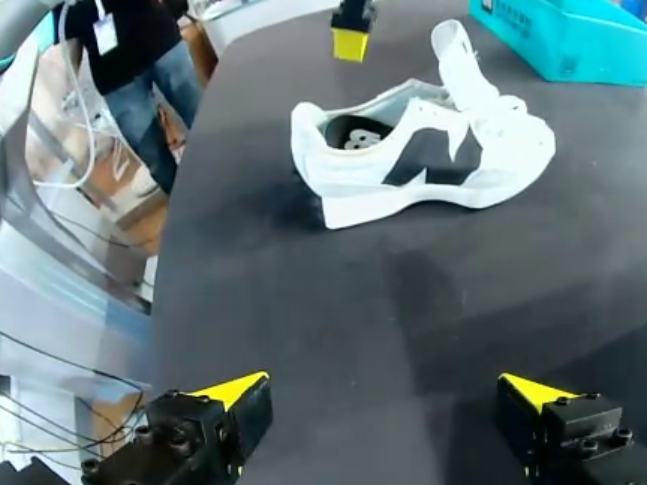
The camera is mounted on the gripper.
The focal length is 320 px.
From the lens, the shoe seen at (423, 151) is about 26 cm away.
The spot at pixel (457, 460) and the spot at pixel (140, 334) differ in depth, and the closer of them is the spot at pixel (457, 460).
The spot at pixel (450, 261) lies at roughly 28 cm from the camera.
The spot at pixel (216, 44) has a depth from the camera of 127 cm.
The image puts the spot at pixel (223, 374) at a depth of 29 cm.
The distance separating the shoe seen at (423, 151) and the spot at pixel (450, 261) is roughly 11 cm.
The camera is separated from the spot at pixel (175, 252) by 39 cm.
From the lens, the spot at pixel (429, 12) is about 61 cm away.
